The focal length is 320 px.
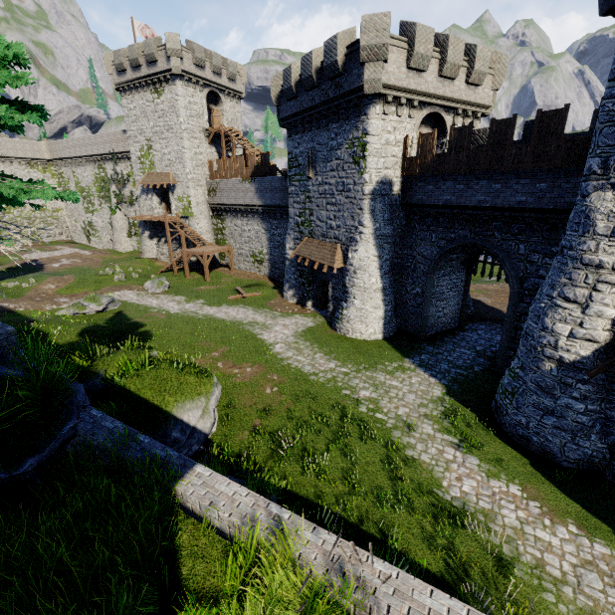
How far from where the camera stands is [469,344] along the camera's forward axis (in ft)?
66.4

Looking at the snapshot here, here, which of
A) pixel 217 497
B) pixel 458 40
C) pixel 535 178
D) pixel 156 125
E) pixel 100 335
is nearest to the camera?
pixel 217 497

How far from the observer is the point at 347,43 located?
1693cm

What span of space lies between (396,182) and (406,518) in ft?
55.9

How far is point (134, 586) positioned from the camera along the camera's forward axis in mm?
3567

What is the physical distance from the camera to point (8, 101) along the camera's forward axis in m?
5.68

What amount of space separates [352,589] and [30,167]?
69.2 meters

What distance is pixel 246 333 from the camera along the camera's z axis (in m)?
21.9

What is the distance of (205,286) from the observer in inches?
1271

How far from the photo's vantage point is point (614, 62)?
9.03 m

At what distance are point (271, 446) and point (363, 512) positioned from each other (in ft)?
13.5

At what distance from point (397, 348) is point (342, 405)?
22.1 ft

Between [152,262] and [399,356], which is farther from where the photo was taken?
[152,262]

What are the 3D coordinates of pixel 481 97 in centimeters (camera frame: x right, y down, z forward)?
(1104, -1340, 2013)

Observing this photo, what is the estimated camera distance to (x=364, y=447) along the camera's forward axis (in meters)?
12.2

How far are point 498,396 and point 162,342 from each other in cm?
1896

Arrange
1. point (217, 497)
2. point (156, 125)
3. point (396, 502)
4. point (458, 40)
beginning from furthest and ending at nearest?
point (156, 125) → point (458, 40) → point (396, 502) → point (217, 497)

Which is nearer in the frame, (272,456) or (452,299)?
(272,456)

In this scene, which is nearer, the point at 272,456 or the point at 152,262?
the point at 272,456

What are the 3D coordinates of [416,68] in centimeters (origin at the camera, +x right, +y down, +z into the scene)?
(574, -1262, 1664)

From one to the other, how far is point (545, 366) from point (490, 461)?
392 cm

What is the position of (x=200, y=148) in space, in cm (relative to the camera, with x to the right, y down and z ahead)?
(-1216, -1804, 3588)

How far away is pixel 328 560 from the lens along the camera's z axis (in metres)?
3.97
